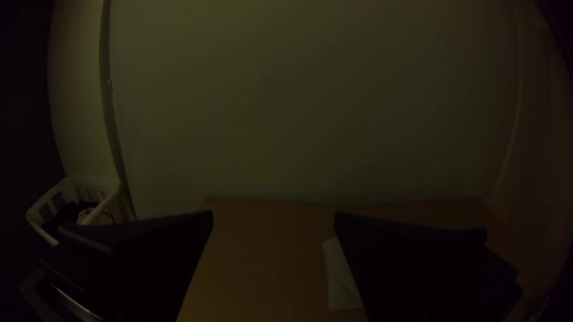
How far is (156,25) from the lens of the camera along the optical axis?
0.457m

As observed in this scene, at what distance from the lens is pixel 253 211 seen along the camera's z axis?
23.46 inches

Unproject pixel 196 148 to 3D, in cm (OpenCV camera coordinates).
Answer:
(-24.4, -4.6, 62.0)

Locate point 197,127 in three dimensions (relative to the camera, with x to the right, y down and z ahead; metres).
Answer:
(-0.230, -0.108, 0.593)

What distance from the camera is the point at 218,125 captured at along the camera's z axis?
58.7 centimetres

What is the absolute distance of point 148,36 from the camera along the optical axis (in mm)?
472

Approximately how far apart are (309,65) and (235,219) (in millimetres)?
473

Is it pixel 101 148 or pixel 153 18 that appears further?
pixel 101 148

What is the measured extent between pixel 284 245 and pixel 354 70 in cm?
50.4

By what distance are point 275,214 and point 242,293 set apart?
0.888 feet

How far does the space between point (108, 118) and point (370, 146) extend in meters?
0.932

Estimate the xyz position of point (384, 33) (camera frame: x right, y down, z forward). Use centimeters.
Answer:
(32.2, -37.9, 44.4)

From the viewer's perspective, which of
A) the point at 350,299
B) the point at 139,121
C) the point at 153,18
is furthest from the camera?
the point at 139,121

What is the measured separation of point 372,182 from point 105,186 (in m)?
1.117

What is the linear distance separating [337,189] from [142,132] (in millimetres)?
690

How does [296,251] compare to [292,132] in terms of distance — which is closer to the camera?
[296,251]

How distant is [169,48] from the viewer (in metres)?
0.492

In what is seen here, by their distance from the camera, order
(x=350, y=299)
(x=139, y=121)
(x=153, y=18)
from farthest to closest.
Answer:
(x=139, y=121)
(x=153, y=18)
(x=350, y=299)

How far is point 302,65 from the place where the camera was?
511 millimetres

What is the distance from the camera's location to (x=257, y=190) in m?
0.666

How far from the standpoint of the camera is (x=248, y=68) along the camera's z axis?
1.705ft

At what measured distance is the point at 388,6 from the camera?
0.402 m

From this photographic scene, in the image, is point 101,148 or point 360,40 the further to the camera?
point 101,148
